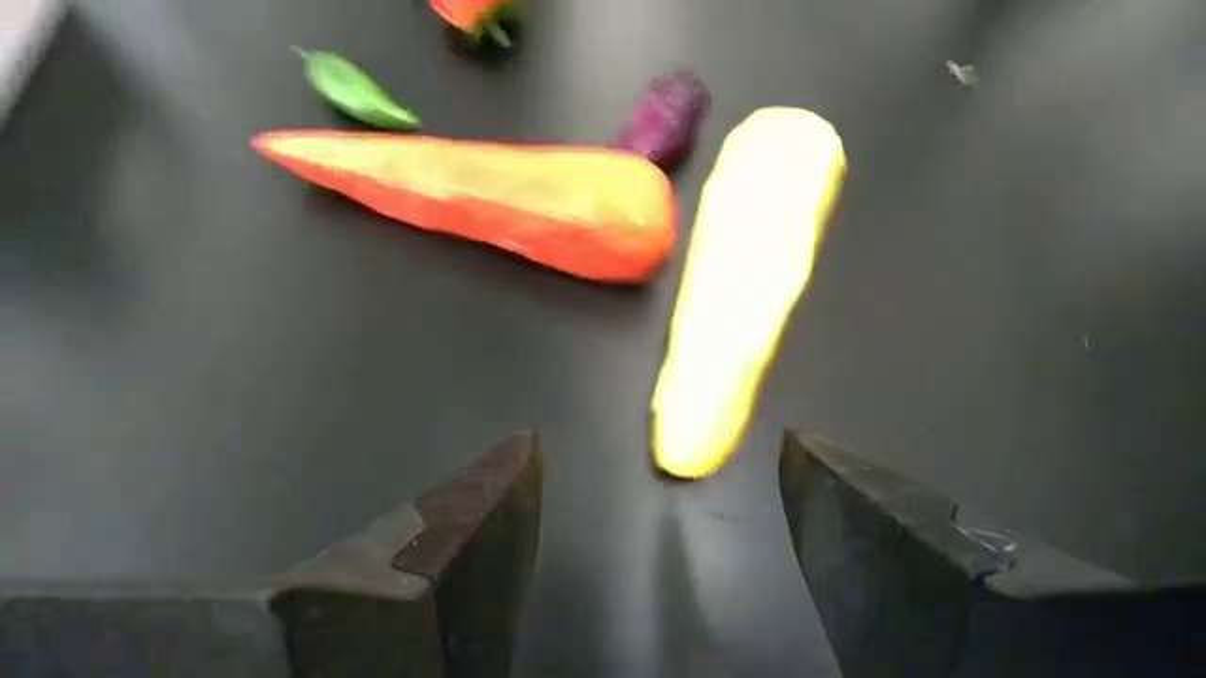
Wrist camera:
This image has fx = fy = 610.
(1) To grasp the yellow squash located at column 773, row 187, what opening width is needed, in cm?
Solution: 3.3 centimetres.
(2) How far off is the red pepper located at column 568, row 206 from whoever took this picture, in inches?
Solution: 7.3 inches.
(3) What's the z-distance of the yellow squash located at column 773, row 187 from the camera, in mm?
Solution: 184 millimetres.
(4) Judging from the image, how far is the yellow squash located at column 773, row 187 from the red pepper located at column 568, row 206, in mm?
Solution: 62 millimetres.
